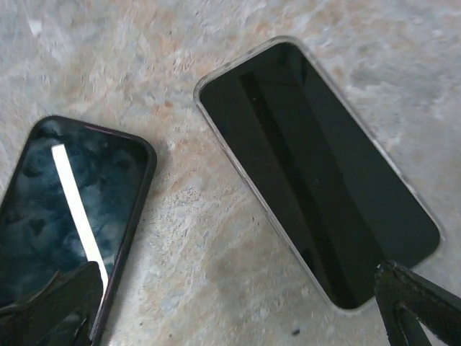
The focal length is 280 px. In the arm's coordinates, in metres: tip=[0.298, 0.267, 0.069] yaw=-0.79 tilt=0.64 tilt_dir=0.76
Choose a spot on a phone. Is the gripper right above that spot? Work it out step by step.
Phone: at (317, 173)
Where the gripper would land: (237, 257)
Error right in the picture ~ 0.044 m
Error up in the picture ~ 0.045 m
Picture right, in the arm's axes = (cos(yaw), sin(yaw)) = (cos(-0.79), sin(-0.79)) = (0.704, -0.710)
Picture up, in the arm's axes = (-sin(yaw), cos(yaw)) = (0.710, 0.704)
Move = error right * picture right + error up * picture up = 0.044 * (0.704, -0.710) + 0.045 * (0.710, 0.704) = (0.063, 0.000) m
New position = tip + move = (0.298, 0.267) + (0.063, 0.000) = (0.361, 0.267) m
Length of the move = sqrt(0.063**2 + 0.000**2) = 0.063 m
Lined up (within 0.02 m)? 0.063 >= 0.02, so no
